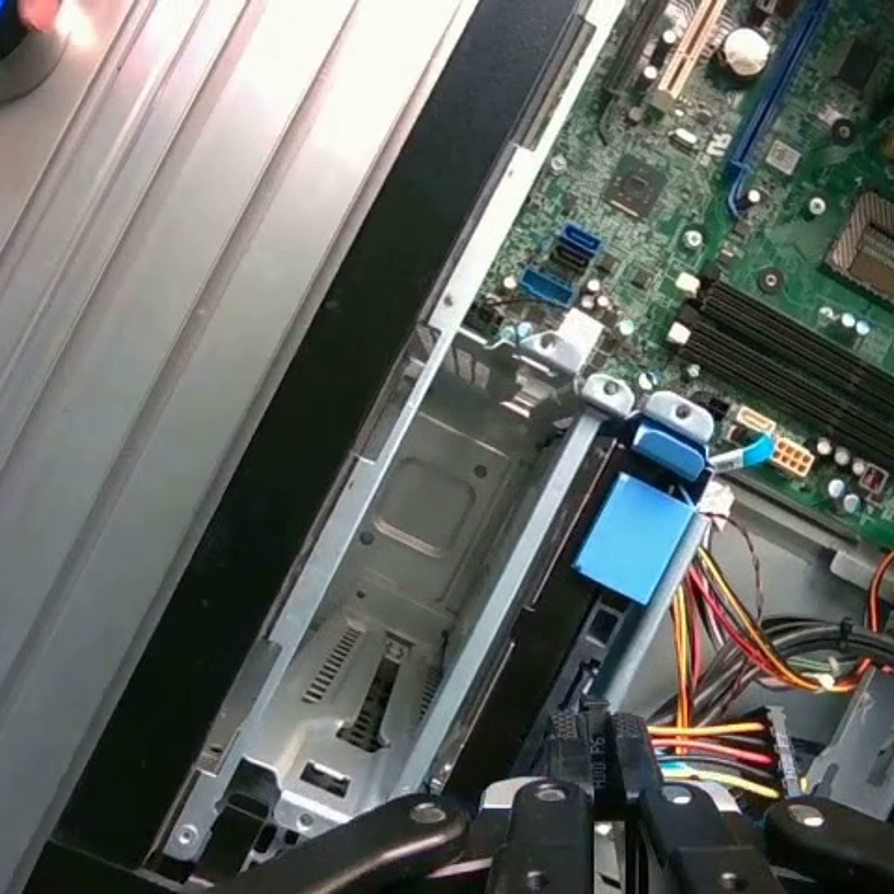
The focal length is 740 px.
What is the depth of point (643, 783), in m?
0.12
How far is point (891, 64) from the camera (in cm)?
32.8
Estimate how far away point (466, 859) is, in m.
0.10
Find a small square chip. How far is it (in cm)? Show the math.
Pixel: (634, 190)
Endpoints: (622, 211), (645, 165)
Apparent size = sqrt((645 - 622)^2 + (211 - 165)^2) = 51 px
Actual size ≈ 2.3 cm
Depth = focal length * actual size / apparent size = 740 * 2.3 / 51 = 33.4 cm
